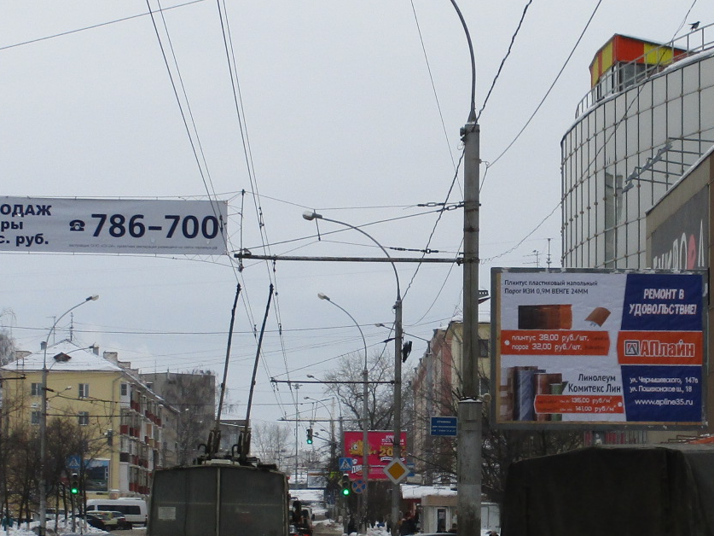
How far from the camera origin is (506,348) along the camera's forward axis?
122ft

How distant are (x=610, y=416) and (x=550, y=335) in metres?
2.34

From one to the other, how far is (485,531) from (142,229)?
43.8m

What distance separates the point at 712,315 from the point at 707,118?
22121mm

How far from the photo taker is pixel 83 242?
26245 mm

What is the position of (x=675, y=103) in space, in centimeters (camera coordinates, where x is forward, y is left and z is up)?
(7004, -1386, 713)

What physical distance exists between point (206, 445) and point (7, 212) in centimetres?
972

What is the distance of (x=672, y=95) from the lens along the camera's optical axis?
7025 centimetres

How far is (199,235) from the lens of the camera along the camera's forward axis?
2617 centimetres

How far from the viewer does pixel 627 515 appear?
1234 centimetres

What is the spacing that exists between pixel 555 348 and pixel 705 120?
32.9 m

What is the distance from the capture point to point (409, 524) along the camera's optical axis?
230 feet

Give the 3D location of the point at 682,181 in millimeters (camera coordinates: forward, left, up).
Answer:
(52231, -10611, 2810)

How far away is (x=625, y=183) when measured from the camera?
224 ft

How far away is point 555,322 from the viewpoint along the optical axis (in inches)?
1464

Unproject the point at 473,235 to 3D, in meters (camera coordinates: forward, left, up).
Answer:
(27.36, -1.99, 0.55)

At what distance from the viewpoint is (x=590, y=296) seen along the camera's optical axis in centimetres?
3727
